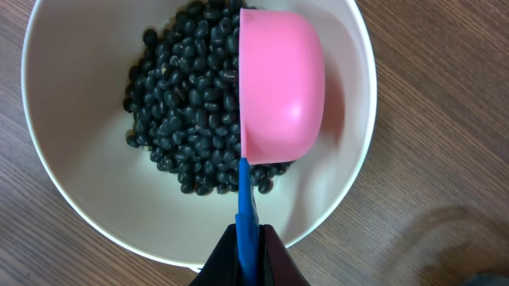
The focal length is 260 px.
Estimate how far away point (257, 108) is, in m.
0.11
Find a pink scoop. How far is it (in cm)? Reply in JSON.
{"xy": [281, 66], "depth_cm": 11.1}
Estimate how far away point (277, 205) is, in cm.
15.9
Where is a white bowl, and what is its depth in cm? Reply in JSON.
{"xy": [167, 223], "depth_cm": 15.6}
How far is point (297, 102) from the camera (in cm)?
11.2
